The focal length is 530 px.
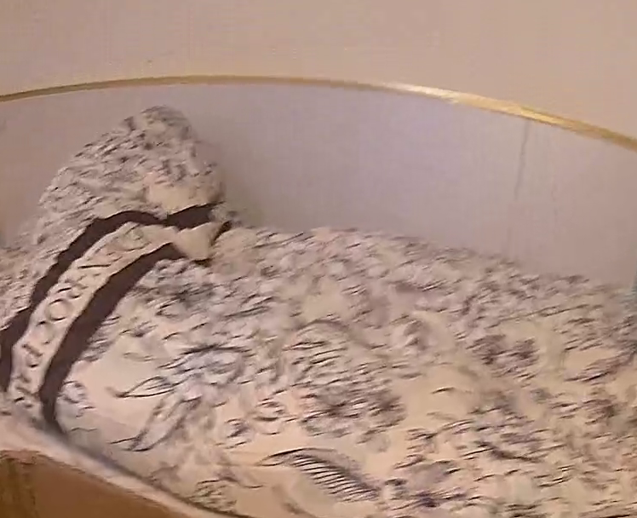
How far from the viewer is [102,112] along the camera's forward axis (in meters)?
1.441

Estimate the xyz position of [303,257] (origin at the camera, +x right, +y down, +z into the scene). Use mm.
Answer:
(-23, -2, 812)

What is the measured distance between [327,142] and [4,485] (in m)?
1.063

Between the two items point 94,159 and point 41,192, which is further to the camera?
point 41,192

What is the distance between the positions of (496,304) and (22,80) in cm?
160.7

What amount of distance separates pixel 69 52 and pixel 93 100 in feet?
0.702

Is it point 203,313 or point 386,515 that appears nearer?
point 386,515

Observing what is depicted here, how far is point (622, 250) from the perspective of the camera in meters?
1.107

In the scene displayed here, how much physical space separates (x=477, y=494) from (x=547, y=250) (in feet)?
2.605

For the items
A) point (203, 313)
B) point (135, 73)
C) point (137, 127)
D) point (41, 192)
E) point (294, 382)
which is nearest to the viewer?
point (294, 382)

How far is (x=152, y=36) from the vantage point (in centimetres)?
137.0

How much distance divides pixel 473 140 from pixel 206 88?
686 millimetres

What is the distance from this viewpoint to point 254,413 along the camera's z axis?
563 mm

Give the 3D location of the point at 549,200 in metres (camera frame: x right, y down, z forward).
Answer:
(0.535, -0.160, 1.146)

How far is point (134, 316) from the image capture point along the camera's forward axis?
621 millimetres

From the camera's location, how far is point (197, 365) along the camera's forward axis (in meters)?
0.590

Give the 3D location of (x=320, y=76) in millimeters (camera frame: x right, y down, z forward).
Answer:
(14, -459, 1260)

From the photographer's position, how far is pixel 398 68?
1.206 m

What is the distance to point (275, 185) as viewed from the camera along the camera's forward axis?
1.330 metres

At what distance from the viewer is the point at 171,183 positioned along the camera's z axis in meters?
0.934

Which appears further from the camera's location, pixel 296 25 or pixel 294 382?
pixel 296 25

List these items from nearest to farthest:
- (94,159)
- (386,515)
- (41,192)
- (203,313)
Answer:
1. (386,515)
2. (203,313)
3. (94,159)
4. (41,192)

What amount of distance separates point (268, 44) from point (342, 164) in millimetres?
374
